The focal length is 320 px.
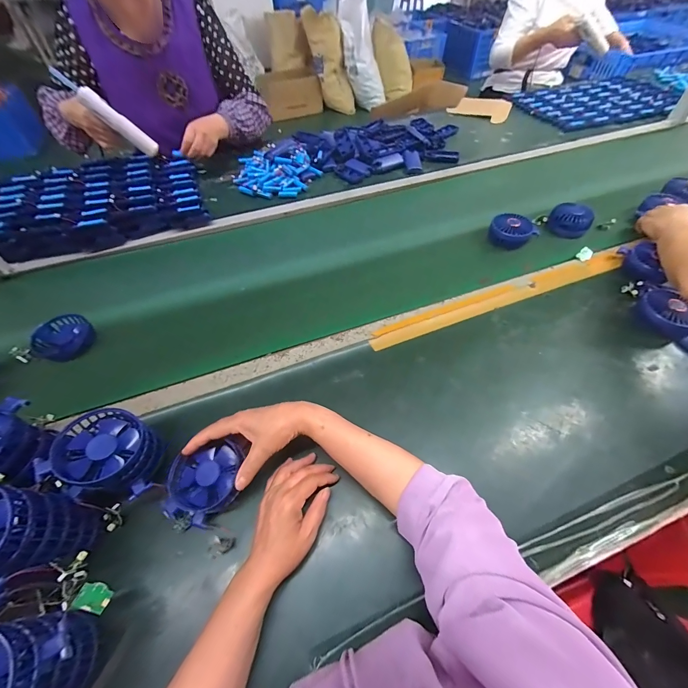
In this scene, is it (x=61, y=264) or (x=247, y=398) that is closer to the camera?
(x=247, y=398)

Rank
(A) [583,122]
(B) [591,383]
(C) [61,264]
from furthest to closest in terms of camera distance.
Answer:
(A) [583,122], (C) [61,264], (B) [591,383]

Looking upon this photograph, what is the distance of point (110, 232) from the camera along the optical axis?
0.75m

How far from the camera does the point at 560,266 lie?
650 millimetres

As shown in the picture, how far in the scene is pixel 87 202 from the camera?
739 millimetres

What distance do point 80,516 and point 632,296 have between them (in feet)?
3.02

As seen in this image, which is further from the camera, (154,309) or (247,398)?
(154,309)

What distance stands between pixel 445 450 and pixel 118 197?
0.89m

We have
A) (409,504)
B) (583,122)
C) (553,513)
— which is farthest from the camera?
(583,122)

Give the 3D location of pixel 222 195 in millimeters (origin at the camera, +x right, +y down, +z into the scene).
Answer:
(-325, -397, 853)

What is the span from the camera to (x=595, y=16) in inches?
47.13

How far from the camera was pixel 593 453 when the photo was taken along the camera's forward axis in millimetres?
442

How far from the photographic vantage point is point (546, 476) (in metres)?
0.44

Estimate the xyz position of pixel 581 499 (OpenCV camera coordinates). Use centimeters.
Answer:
(31.1, 20.4, 41.9)

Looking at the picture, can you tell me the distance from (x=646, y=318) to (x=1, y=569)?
35.71 inches

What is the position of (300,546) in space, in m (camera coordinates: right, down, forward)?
(-0.051, 0.233, 0.368)

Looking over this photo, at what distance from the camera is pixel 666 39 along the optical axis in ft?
4.47

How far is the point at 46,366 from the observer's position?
56.0 centimetres

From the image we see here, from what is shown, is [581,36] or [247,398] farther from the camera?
[581,36]

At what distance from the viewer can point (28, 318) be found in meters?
0.83

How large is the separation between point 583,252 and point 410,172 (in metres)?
0.47

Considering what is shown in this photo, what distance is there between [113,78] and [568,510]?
1324 mm

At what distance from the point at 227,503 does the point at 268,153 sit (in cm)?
88.1
